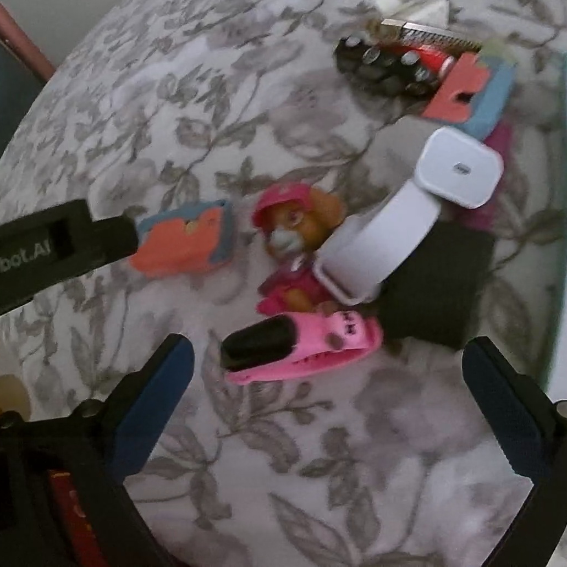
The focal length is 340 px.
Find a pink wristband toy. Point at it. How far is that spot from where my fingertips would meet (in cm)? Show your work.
Where the fingertips would meet: at (327, 332), depth ≈ 12.9 cm
Pink wristband toy: at (280, 347), depth ≈ 11.6 cm
Ahead = object depth - fingertip depth = 11.6 - 12.9 = -1.3 cm
Right of the fingertips ≈ -1.7 cm
Down from the fingertips ≈ 0.2 cm
Straight-line distance = √(ahead² + right² + down²) = √((-1.3)² + (-1.7)² + 0.2²) = 2.1 cm
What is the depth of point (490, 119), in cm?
15.7
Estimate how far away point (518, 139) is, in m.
0.173
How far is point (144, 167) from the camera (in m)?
0.251
